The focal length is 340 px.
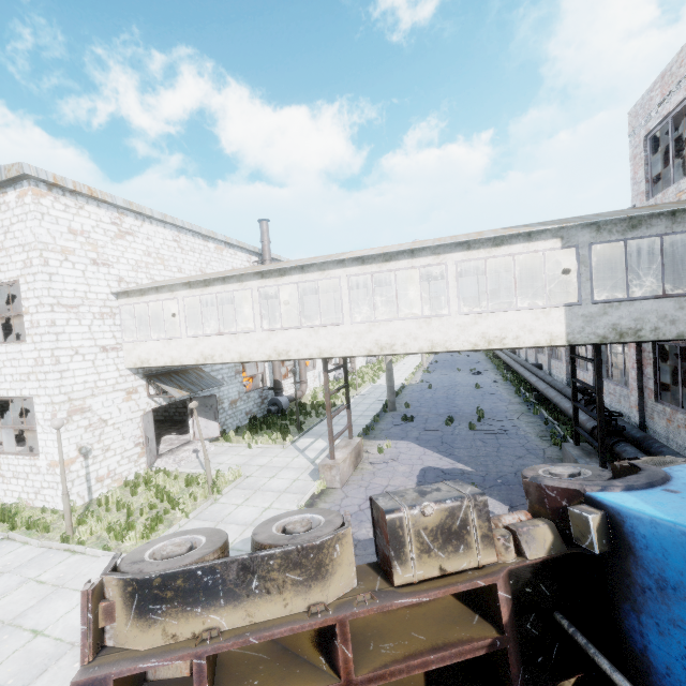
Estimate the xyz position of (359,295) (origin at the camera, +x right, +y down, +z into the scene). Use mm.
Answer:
(2346, -6736, 48438)

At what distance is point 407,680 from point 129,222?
1687 cm

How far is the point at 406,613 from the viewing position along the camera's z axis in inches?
181

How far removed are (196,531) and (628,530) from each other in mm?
5478

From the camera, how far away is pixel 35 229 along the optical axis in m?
11.2

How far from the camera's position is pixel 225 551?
440cm

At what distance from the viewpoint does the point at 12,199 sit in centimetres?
1141

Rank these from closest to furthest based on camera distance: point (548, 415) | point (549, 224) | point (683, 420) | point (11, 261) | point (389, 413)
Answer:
point (549, 224) < point (683, 420) < point (11, 261) < point (548, 415) < point (389, 413)

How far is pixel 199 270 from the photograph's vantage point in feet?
59.9

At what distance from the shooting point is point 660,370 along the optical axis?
39.3 feet

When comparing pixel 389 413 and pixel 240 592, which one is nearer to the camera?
pixel 240 592

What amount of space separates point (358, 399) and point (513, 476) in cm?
1509

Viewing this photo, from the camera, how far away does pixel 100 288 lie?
13.1 metres

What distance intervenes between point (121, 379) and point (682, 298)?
705 inches

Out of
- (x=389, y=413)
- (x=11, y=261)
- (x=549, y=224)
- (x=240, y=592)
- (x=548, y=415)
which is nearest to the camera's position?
(x=240, y=592)

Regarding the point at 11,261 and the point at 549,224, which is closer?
the point at 549,224

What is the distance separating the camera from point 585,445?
11516 millimetres

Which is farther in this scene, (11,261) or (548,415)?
(548,415)

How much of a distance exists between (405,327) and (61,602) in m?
10.3

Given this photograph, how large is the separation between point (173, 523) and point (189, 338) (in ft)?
20.1

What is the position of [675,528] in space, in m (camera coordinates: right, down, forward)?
(3.33, 1.86, 3.44)

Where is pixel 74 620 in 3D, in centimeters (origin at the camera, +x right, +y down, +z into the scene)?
(-537, 554, 686)

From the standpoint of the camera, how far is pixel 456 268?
9.66m
